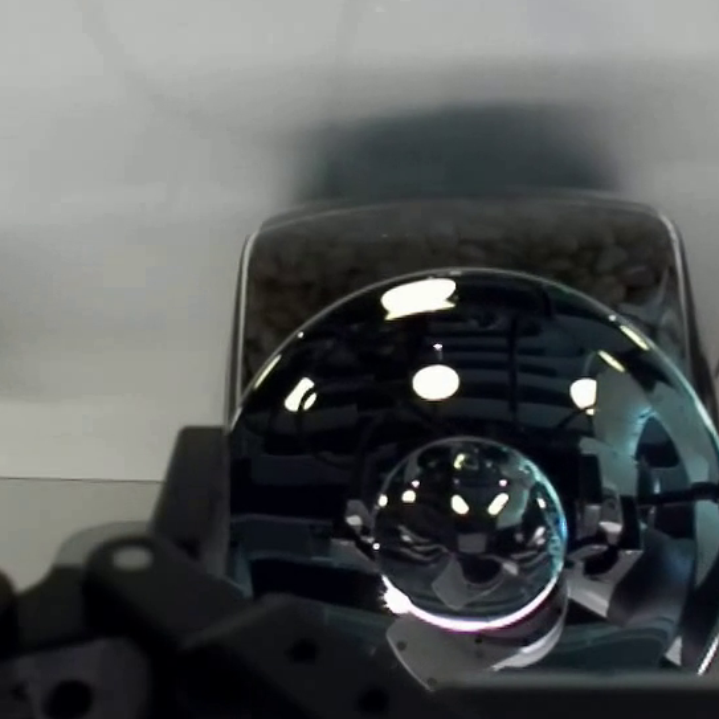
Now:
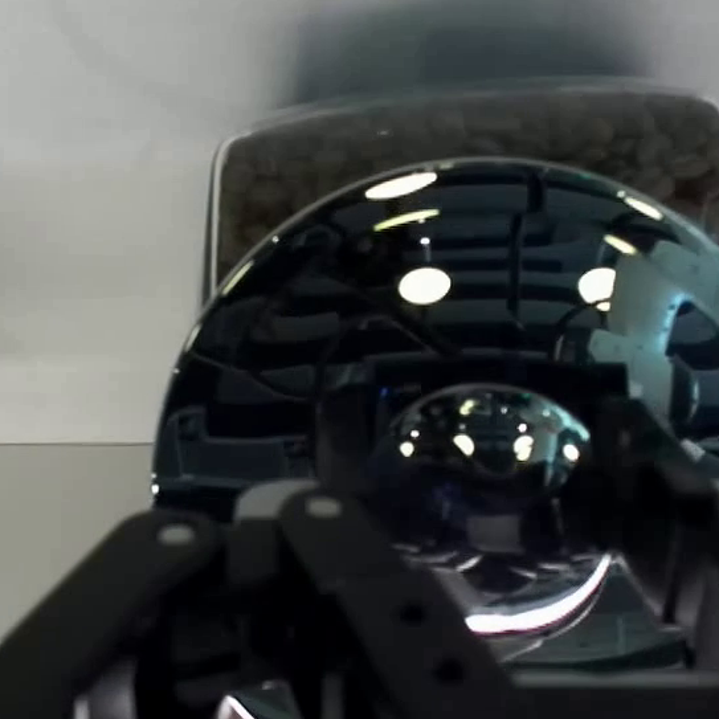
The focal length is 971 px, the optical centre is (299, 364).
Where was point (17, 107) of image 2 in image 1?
[66, 188]
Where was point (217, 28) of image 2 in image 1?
[245, 130]
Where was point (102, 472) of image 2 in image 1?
[121, 506]
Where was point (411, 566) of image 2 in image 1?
on the gripper
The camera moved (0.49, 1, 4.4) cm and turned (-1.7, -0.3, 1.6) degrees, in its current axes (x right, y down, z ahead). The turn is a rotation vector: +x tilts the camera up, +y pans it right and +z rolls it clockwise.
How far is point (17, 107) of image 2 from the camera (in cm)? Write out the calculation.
Match in image 1: (66, 188)
Lens distortion: small
Without the rotation = (66, 188) rotated by (1.7, 0.3, -1.6) degrees = (65, 165)
Disparity in y = 165 − 107 = 58 px
Pixels from centre = 165 − 364 = -199 px
Depth = (focal length × move down − pixels from centre × move ahead) / disparity = (971 × 1 − (-199) × 4.4) / 58 = (971 − (-875.6)) / 58 = 1846.6 / 58 = 31.8 cm
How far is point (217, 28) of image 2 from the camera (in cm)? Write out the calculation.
Match in image 1: (245, 130)
Lens distortion: small
Without the rotation = (245, 130) rotated by (1.7, 0.3, -1.6) degrees = (243, 101)
Disparity in y = 101 − 28 = 73 px
Pixels from centre = 101 − 364 = -263 px
Depth = (focal length × move down − pixels from centre × move ahead) / disparity = (971 × 1 − (-263) × 4.4) / 73 = (971 − (-1157.2)) / 73 = 2128.2 / 73 = 29.2 cm
